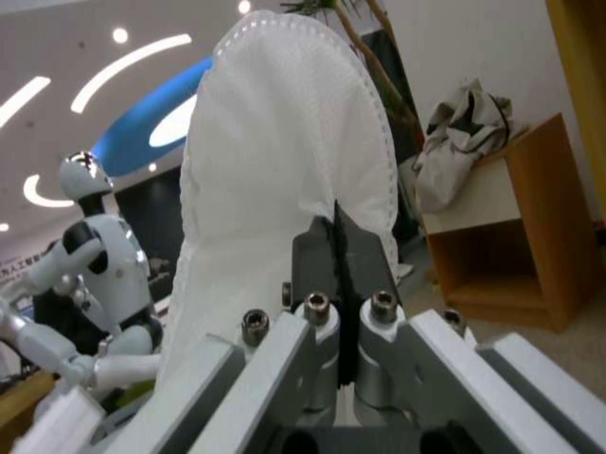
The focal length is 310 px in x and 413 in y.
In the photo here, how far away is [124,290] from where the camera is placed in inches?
52.97

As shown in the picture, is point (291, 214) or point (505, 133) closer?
point (291, 214)

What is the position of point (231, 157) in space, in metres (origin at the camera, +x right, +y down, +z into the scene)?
(-0.032, -0.024, 0.138)

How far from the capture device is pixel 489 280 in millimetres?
1157

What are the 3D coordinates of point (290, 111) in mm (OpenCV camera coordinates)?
(-6, -38, 136)

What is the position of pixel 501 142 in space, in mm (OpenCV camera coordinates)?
(584, -188, 901)

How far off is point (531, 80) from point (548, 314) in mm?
743

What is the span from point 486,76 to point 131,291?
1734 millimetres

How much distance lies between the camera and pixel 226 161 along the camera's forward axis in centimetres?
14.0

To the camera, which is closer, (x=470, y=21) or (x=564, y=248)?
(x=564, y=248)

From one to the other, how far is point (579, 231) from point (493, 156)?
34.3 cm

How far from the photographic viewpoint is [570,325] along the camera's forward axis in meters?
0.877

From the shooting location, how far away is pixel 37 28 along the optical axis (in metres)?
3.168

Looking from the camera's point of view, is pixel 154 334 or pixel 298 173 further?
pixel 154 334

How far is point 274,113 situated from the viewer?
136 millimetres

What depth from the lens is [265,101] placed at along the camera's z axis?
0.137 meters

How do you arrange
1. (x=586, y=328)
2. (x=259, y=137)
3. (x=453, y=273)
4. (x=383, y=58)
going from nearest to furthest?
(x=259, y=137)
(x=586, y=328)
(x=453, y=273)
(x=383, y=58)

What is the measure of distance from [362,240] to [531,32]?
58.32 inches

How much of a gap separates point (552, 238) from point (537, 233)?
2.26 inches

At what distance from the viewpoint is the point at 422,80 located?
1.636 metres

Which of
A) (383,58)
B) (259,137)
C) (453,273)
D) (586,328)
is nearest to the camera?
(259,137)

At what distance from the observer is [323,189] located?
136 mm

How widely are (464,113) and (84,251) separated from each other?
144.5 centimetres
